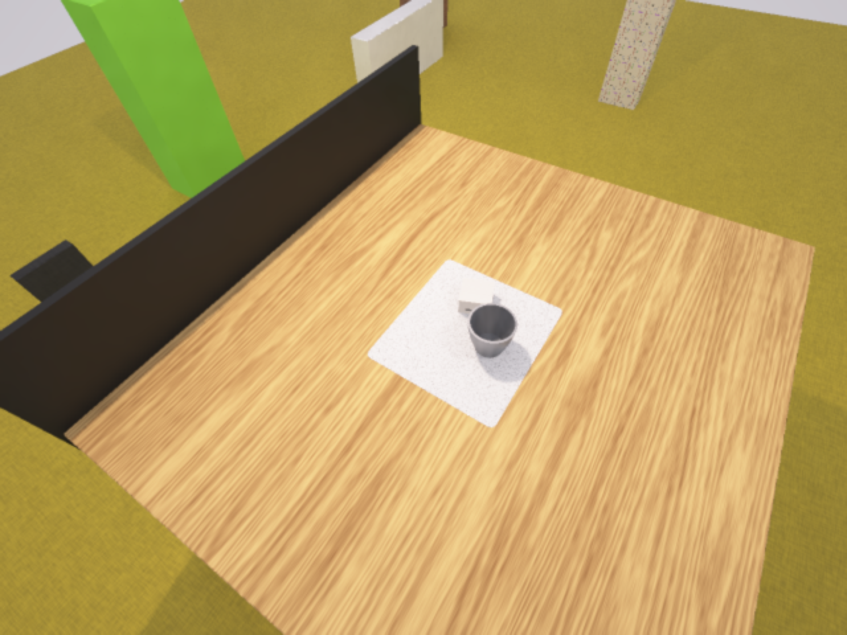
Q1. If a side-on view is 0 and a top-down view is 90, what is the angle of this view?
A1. 53°

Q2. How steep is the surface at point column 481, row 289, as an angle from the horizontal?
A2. 0°

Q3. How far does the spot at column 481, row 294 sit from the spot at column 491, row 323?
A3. 2.8 in

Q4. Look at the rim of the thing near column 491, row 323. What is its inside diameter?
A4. 3.4 in

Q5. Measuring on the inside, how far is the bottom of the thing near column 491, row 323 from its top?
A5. 3.0 in

